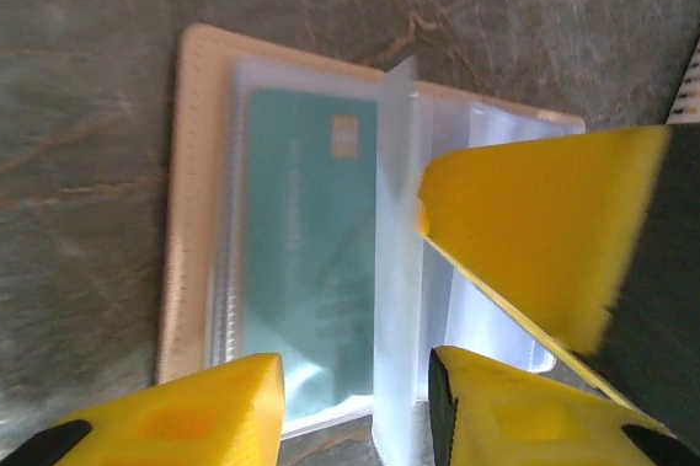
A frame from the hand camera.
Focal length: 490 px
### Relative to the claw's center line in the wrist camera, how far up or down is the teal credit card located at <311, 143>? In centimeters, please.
Just 2.6 cm up.

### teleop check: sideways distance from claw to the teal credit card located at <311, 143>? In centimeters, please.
1.2 cm left, approximately.

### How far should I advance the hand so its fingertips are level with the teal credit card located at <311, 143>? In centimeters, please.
5.8 cm or so.

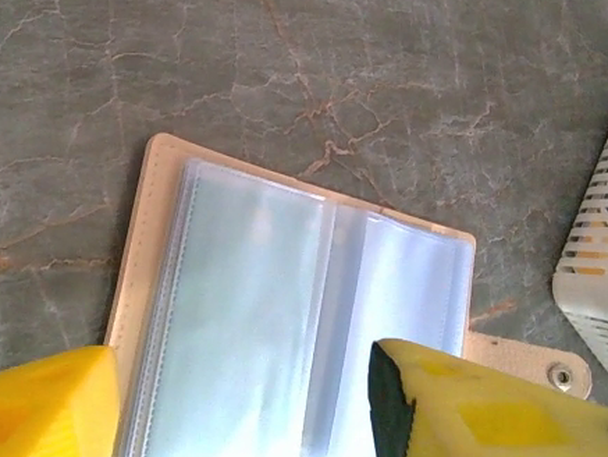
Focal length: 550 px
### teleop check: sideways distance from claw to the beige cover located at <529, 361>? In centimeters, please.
14.0 cm right, approximately.

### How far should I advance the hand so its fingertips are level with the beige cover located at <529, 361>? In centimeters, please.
12.9 cm or so.

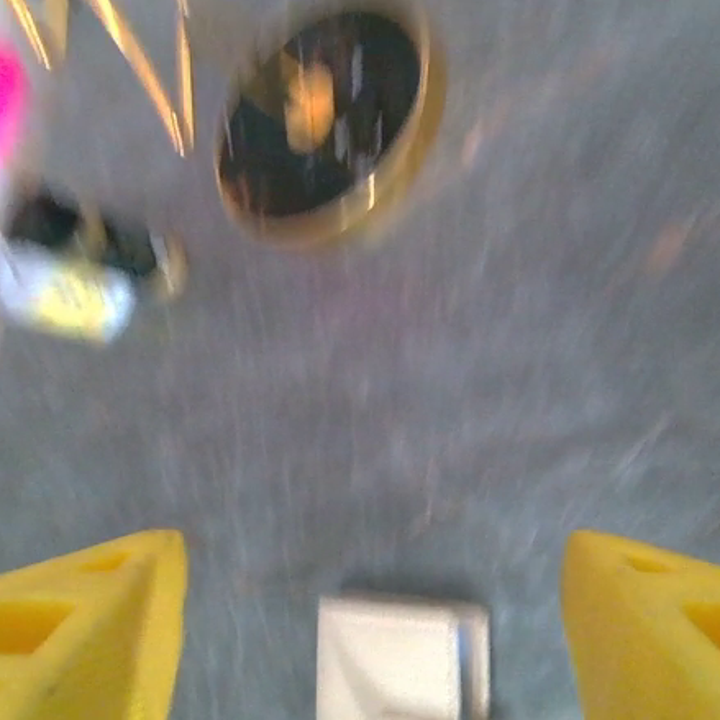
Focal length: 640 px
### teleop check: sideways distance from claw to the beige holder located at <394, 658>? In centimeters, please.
0.8 cm right, approximately.

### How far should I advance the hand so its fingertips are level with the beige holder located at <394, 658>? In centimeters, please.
11.0 cm or so.

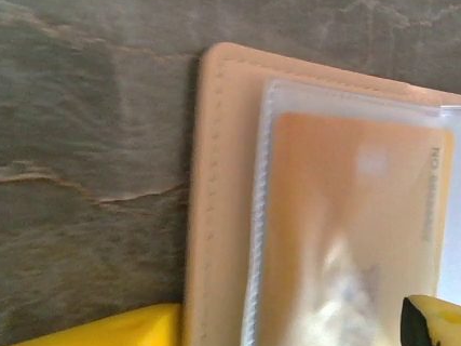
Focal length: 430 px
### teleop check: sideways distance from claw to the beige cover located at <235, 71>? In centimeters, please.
1.2 cm left, approximately.

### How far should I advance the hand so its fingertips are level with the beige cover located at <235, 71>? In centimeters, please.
2.1 cm or so.

